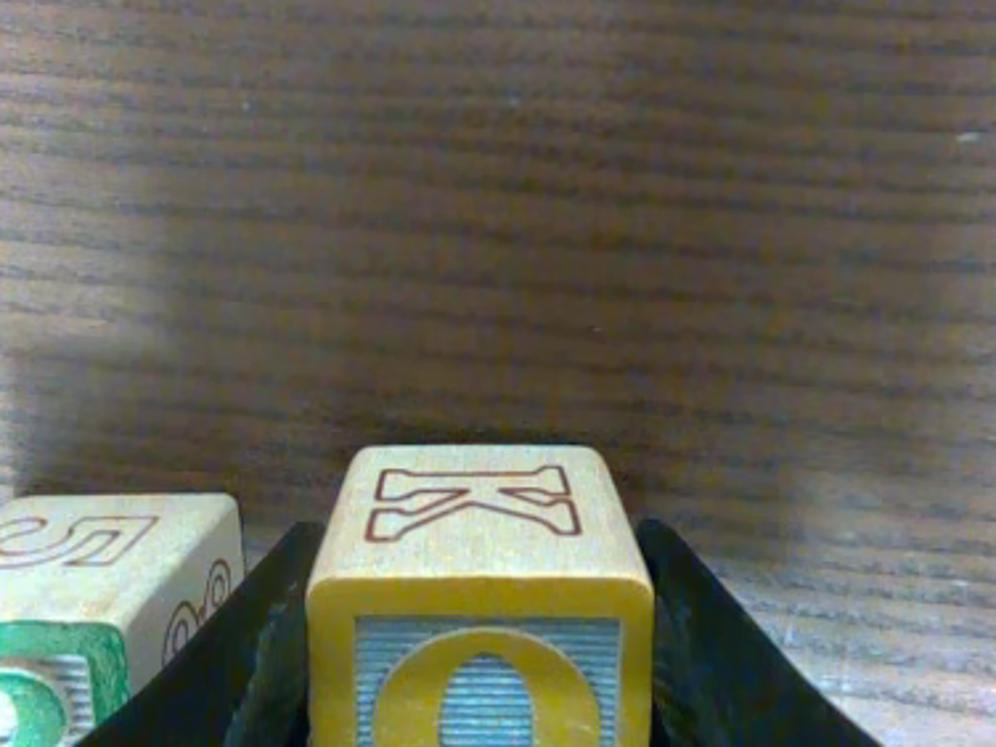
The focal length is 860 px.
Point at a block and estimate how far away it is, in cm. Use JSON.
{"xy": [478, 597], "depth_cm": 7.0}
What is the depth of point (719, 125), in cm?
9.6
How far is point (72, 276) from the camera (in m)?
0.105
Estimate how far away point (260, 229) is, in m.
0.102
